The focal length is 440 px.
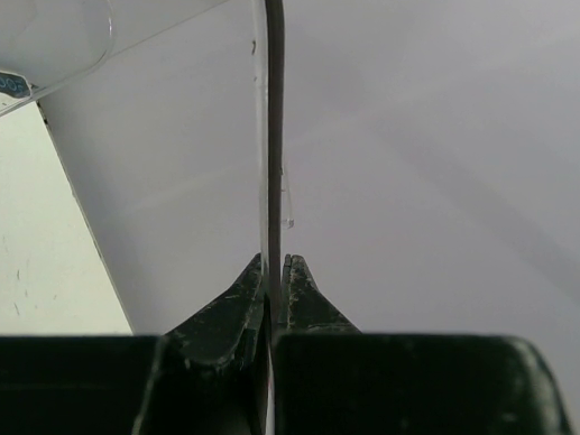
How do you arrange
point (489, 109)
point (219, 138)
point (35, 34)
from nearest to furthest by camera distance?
point (35, 34), point (489, 109), point (219, 138)

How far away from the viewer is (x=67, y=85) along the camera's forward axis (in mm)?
748

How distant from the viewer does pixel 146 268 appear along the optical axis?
75.8cm

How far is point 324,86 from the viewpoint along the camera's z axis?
2.251 ft

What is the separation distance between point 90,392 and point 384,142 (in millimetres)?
681

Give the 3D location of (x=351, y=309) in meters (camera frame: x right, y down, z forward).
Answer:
(0.100, 0.149, 0.713)

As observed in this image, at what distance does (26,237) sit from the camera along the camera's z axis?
0.574 m

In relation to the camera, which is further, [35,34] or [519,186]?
[519,186]

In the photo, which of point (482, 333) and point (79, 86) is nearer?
point (482, 333)

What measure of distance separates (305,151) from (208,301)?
299 mm

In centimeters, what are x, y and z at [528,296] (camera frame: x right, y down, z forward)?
(36.8, 12.2, 66.9)

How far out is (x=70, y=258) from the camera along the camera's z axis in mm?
636

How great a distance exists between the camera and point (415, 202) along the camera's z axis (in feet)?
2.238

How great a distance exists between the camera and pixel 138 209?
2.460 ft

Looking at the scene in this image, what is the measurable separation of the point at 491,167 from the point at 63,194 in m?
0.654

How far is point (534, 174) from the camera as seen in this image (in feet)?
2.139

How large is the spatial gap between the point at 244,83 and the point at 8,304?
0.448 m

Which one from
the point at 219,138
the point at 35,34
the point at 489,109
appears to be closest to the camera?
the point at 35,34

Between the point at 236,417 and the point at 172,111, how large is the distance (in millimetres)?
714

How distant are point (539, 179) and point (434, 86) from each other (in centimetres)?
21.0

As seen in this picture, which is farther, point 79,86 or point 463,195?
point 79,86

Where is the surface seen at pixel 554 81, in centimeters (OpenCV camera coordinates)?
(39.1, -20.1, 63.7)

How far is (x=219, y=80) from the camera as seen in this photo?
70.9 cm
